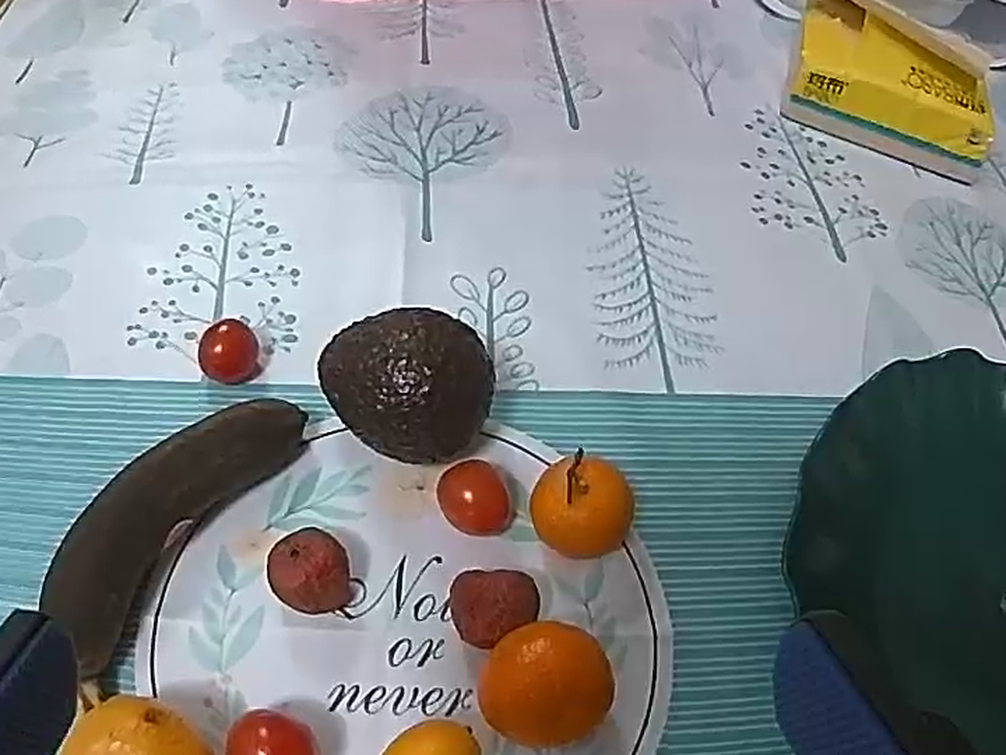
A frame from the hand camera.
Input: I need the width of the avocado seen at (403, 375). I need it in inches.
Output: 2.6 in.
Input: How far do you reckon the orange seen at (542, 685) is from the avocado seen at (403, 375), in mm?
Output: 122 mm.
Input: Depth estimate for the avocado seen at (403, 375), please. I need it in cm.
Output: 31.7 cm.
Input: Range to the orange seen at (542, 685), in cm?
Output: 26.4 cm.
